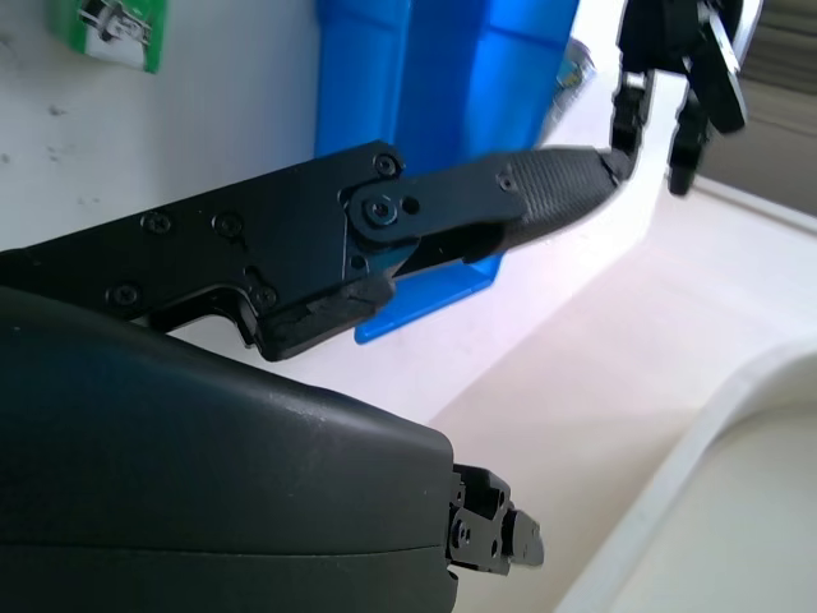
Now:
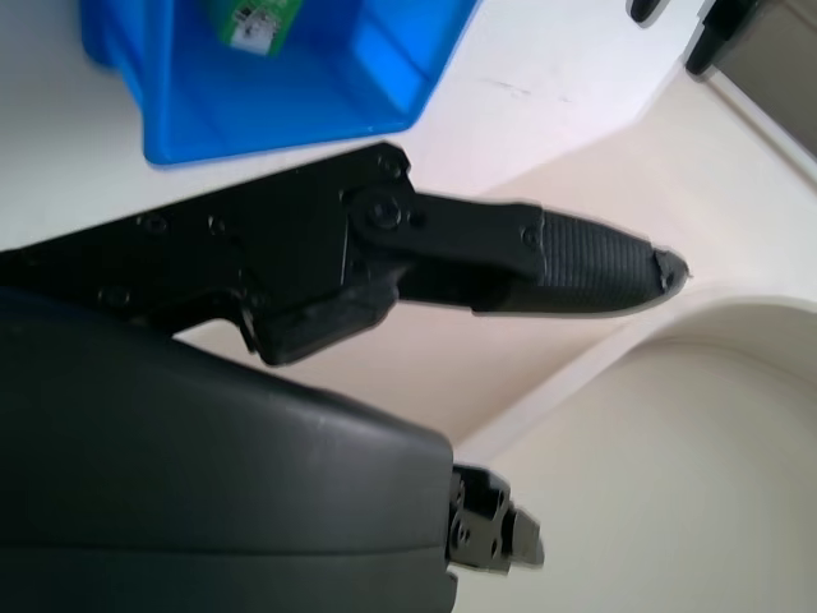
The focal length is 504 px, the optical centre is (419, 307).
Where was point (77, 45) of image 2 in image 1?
hidden
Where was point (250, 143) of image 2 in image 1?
[408, 318]
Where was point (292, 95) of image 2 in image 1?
[420, 284]
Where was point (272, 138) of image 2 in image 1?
[419, 312]
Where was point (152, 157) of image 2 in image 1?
[360, 339]
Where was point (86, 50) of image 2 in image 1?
hidden
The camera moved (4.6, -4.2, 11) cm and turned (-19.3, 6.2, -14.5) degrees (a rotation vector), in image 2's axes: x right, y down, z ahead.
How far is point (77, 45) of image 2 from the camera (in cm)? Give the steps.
Same point in image 1: hidden, so can't triangulate
Depth by eye ≈ 24.2 cm
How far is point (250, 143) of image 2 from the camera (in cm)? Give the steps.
Same point in image 1: (408, 318)
Lens distortion: small
Without the rotation = (408, 318) rotated by (19.3, -6.2, 14.5) degrees = (371, 133)
Disparity in x = 371 − 250 = 121 px
Pixels from centre = 371 − 419 = -48 px
Depth = (focal length × move right − pixels from centre × move ahead) / disparity = (504 × 4.6 − (-48) × 11) / 121 = (2318.4 − (-528)) / 121 = 2846.4 / 121 = 23.5 cm
